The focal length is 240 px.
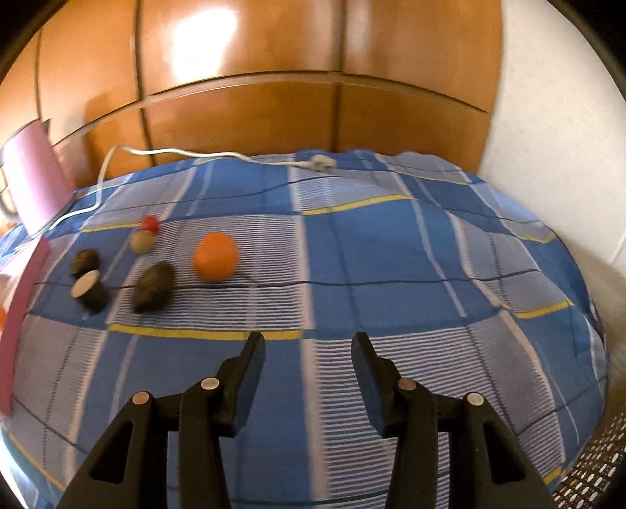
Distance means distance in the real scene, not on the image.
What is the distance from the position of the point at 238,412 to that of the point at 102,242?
1.004 ft

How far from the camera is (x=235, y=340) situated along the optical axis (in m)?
0.154

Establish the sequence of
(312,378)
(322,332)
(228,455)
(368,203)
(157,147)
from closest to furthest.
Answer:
(228,455) → (312,378) → (322,332) → (368,203) → (157,147)

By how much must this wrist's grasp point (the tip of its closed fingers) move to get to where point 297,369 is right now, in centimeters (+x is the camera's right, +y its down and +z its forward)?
(-0.8, 2.3, 1.2)

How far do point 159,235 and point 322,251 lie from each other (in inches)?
7.45

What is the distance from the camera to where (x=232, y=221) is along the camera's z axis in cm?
25.5

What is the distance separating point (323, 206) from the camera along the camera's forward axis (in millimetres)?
268

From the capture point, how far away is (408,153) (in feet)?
1.405

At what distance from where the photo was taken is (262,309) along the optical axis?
174 mm

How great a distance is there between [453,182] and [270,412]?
45.3cm

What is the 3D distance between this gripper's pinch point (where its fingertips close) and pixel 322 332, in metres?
0.033

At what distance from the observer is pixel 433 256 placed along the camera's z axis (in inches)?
8.73

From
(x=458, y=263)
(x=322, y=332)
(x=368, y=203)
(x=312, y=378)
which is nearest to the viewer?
(x=312, y=378)

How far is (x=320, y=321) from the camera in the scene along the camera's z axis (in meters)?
0.167

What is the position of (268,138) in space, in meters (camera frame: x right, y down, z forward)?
(-0.076, -0.258, 0.406)

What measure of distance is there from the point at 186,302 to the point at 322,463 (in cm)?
15.2

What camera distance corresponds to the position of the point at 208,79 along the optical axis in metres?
0.304

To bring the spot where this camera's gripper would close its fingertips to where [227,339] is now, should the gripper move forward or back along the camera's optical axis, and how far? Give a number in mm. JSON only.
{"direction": "forward", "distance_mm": 25}

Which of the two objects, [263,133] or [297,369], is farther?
[263,133]

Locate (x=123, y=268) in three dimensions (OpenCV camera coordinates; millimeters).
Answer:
(-195, -5, 200)

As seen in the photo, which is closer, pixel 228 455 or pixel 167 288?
pixel 228 455

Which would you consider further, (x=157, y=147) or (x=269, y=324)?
(x=157, y=147)

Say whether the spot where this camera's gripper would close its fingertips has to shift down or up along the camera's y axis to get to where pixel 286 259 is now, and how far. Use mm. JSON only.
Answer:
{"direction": "up", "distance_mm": 49}

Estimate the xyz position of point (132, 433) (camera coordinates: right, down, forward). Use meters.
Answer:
(-0.051, 0.047, 0.044)

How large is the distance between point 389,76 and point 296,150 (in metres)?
0.245

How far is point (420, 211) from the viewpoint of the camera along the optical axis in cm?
23.3

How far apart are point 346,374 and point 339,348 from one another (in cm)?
1.9
